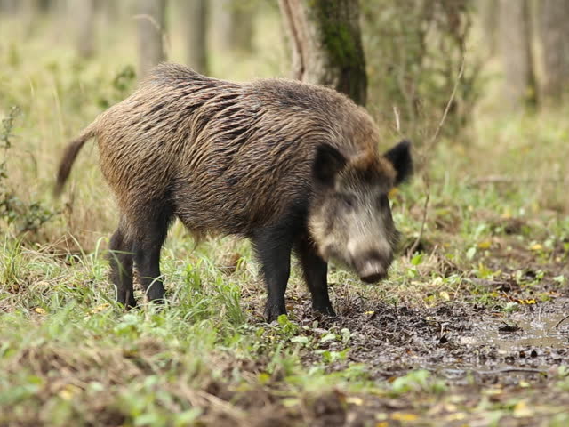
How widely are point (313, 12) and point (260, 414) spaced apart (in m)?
7.74

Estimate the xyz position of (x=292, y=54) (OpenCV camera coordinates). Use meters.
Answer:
(0.07, -1.35, 15.01)

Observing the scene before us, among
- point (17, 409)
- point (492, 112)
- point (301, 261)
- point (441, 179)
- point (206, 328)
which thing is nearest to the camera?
point (17, 409)

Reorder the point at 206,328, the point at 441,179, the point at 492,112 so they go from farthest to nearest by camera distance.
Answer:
the point at 492,112 → the point at 441,179 → the point at 206,328

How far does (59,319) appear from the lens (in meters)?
8.95

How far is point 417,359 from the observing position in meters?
9.76

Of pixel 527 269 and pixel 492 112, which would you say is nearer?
pixel 527 269

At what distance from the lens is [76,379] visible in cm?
738

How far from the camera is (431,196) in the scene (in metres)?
17.1

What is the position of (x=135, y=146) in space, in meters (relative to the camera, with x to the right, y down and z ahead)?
(-0.95, -0.43, 11.29)

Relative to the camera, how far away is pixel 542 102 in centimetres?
2737

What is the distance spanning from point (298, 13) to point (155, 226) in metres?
3.73

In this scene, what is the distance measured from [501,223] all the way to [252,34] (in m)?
31.9

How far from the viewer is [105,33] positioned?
2591 inches

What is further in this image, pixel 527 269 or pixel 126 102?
pixel 527 269

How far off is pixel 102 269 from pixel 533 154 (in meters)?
8.90

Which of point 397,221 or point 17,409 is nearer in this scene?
point 17,409

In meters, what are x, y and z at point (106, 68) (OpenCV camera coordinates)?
(-3.28, -2.66, 32.44)

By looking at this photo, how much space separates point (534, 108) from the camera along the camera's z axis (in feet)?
91.7

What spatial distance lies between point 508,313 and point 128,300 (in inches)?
104

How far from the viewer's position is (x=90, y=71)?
1498 inches

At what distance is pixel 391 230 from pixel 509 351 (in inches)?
41.8

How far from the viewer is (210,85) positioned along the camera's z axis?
11644 millimetres
